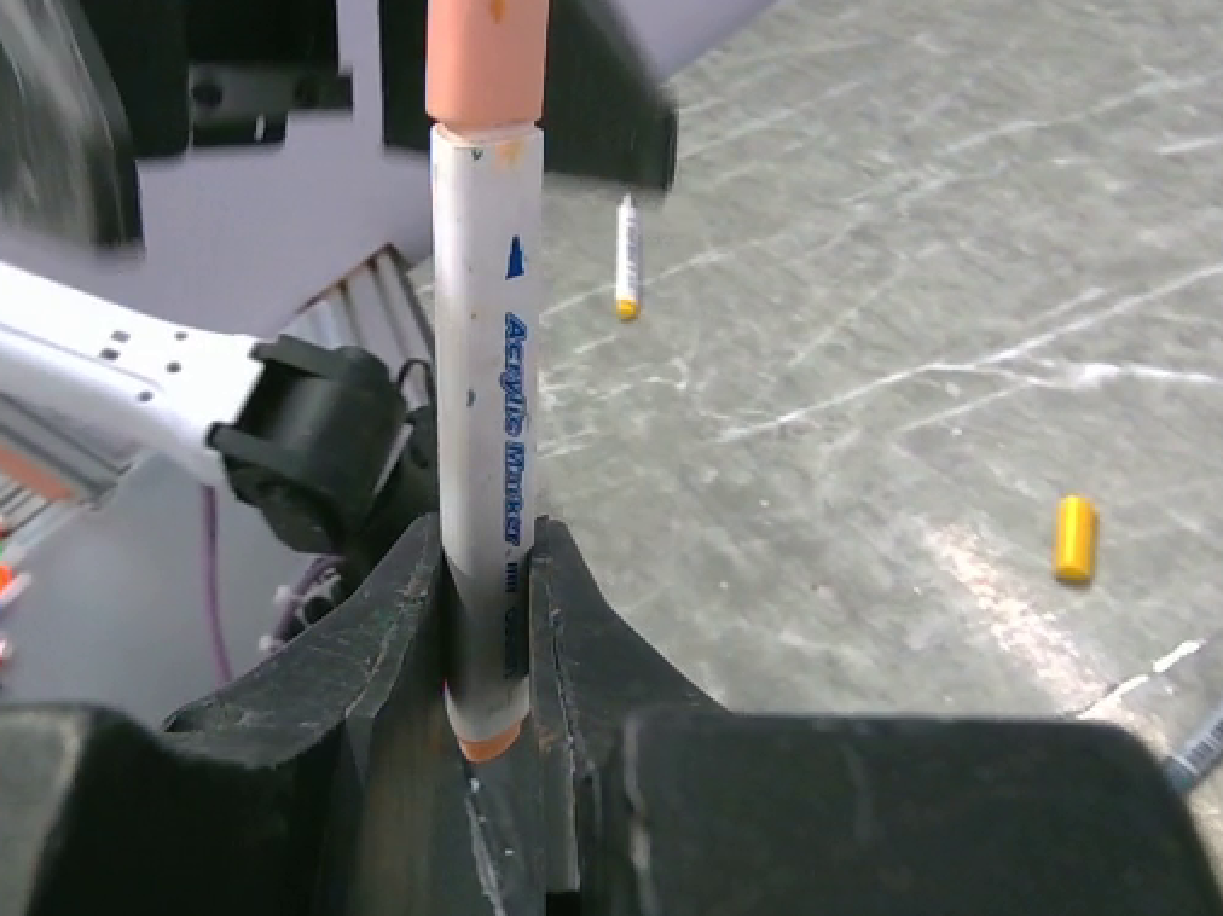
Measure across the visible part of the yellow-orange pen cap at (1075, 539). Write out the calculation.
Physical span ≈ 3.4 cm
Opposite edges: (1075, 496), (1075, 583)
Span in the image = 583 - 496 = 87 px
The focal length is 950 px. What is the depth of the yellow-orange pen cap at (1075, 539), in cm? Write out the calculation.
Depth = focal length × physical span / span in the image = 950 × 3.4 / 87 = 37.1 cm
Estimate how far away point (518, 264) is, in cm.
10.8
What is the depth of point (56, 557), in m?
0.75
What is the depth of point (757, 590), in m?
0.42
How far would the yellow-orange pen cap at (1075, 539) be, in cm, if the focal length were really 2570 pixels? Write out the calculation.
Depth = focal length × physical span / span in the image = 2570 × 3.4 / 87 = 100.4 cm
